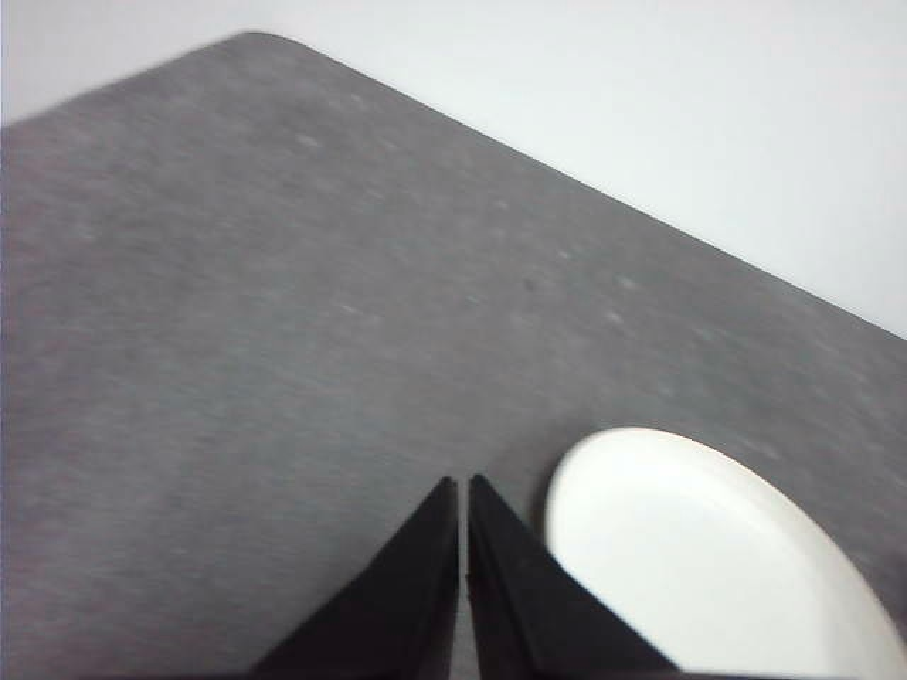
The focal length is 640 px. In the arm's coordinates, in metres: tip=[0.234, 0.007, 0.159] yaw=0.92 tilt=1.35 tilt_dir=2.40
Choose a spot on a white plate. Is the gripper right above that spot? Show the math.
White plate: pixel (678, 537)
Going straight down, the gripper lands: below the image
Offset right in the image ≈ 0.182 m
Offset up in the image ≈ 0.147 m
Image right, in the arm's axes = (cos(yaw), sin(yaw)) = (cos(0.92), sin(0.92)) = (0.606, 0.796)
Image up, in the arm's axes = (-sin(yaw), cos(yaw)) = (-0.796, 0.606)
Move = offset right · image right + offset up · image up = 0.182 · (0.606, 0.796) + 0.147 · (-0.796, 0.606) = (-0.007, 0.234) m
Goal = tip + move = (0.234, 0.007) + (-0.007, 0.234) = (0.227, 0.241) m
Distance to move = √((-0.007)² + 0.234²) = 0.234 m
Lined up (within 0.02 m)? 0.234 ≥ 0.02, so no
